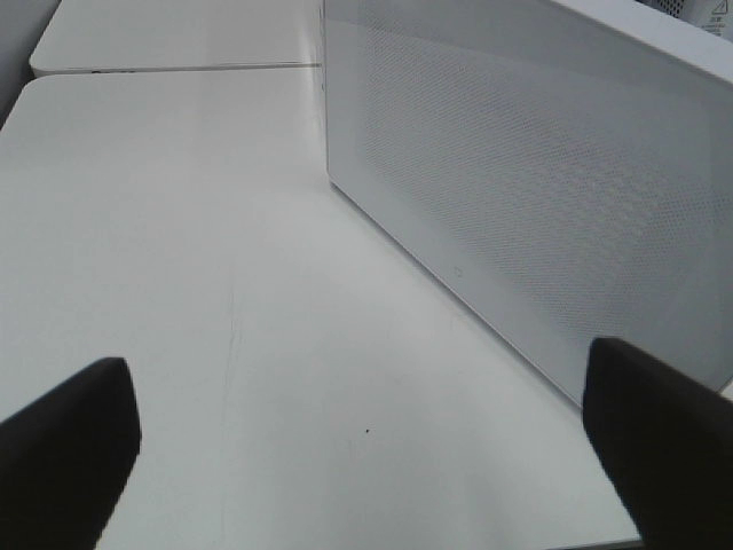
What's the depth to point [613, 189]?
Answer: Point [613, 189] sits 28.3 cm from the camera.
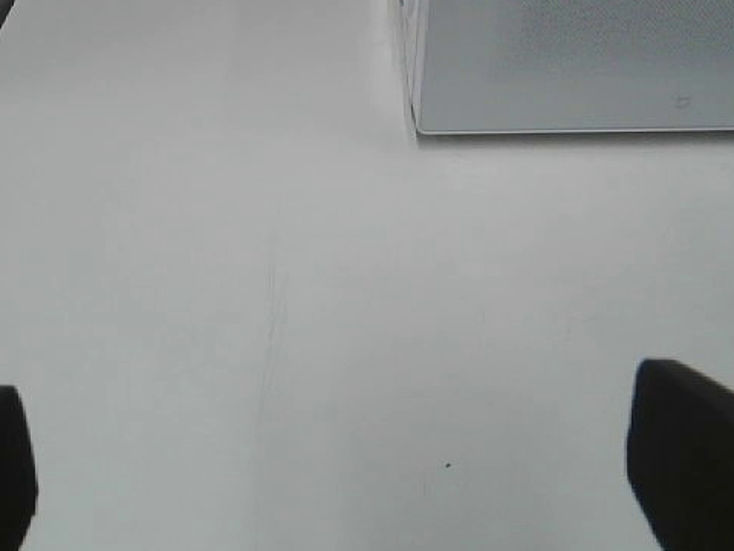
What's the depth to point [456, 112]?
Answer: Point [456, 112] sits 50.3 cm from the camera.
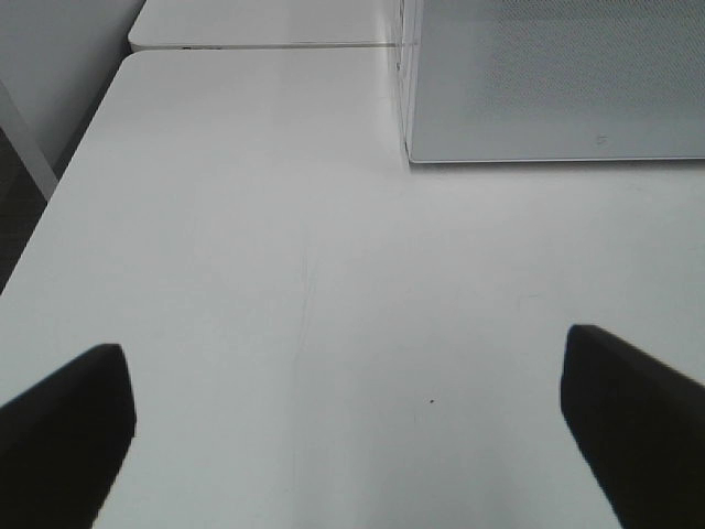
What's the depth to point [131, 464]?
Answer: Point [131, 464] sits 36.1 cm from the camera.
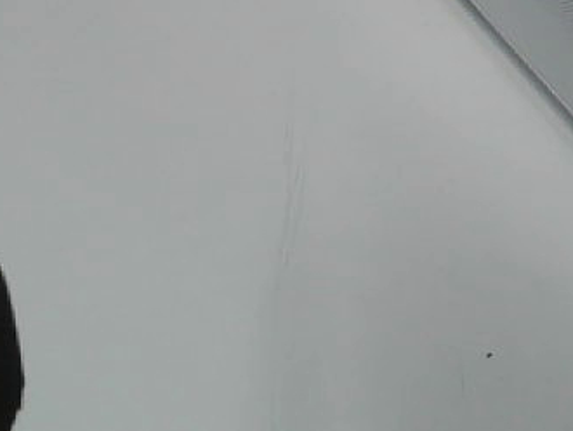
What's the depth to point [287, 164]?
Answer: Point [287, 164] sits 46.1 cm from the camera.
